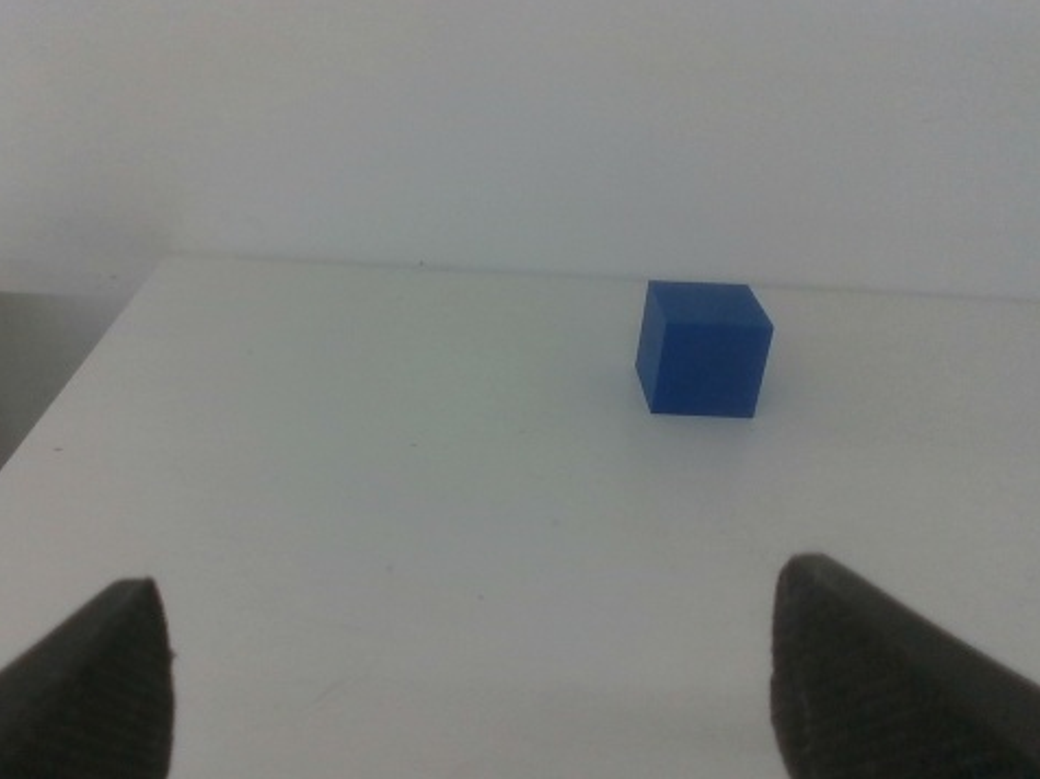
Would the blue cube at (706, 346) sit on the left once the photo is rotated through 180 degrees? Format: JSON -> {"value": "yes"}
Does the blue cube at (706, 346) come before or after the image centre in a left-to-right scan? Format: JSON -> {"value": "after"}
